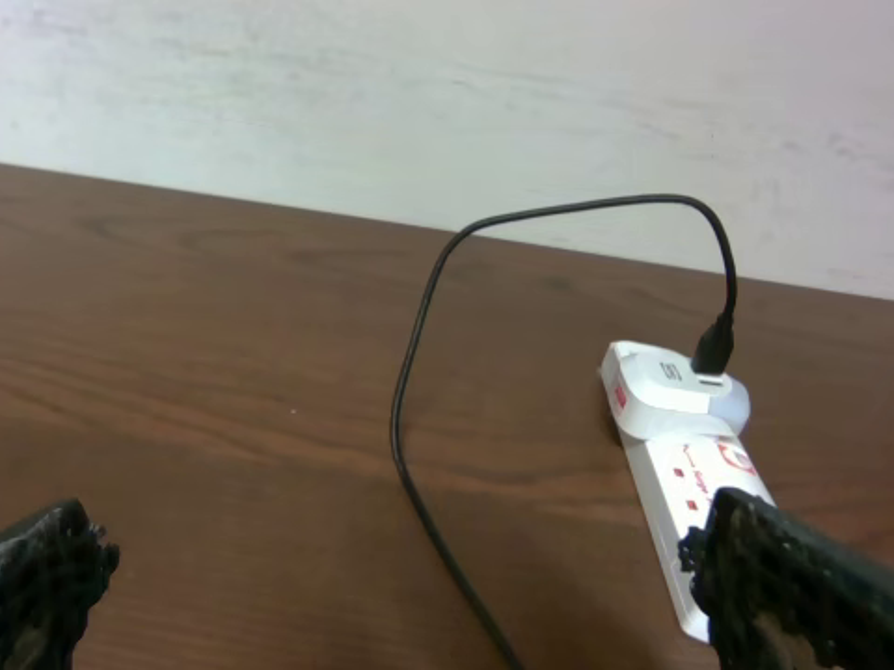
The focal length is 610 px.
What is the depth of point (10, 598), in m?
0.07
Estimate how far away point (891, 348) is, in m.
0.51
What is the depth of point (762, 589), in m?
0.07
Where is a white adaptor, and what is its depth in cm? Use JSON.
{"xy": [678, 408], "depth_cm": 33.5}
